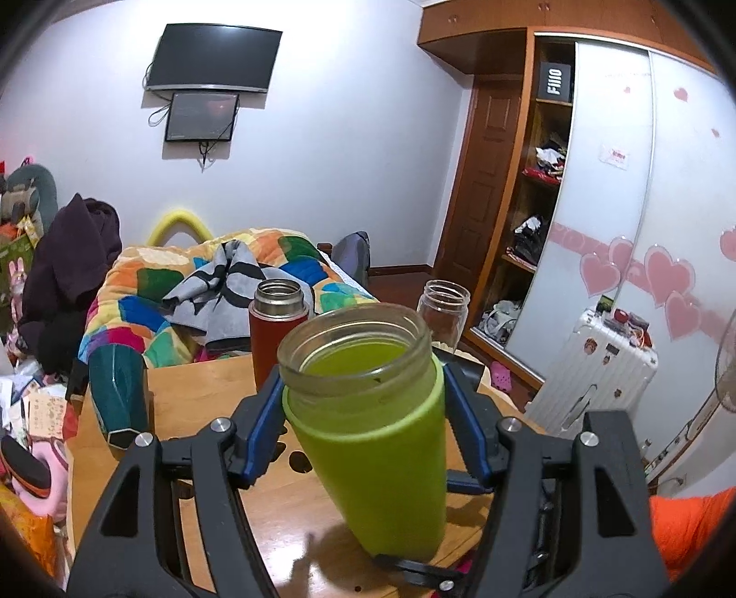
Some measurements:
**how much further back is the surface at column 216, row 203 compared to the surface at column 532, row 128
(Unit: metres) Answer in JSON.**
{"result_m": 0.29}

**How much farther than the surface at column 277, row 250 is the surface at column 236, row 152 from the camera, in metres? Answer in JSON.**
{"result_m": 0.46}

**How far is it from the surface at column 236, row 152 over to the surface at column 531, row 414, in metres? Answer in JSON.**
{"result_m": 2.05}

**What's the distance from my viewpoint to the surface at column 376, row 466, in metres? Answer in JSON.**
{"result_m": 0.08}

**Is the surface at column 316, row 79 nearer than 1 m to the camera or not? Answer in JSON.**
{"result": false}

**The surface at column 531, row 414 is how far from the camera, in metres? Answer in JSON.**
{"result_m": 0.94}

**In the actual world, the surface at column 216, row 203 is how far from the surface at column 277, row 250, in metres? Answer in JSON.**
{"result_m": 0.92}

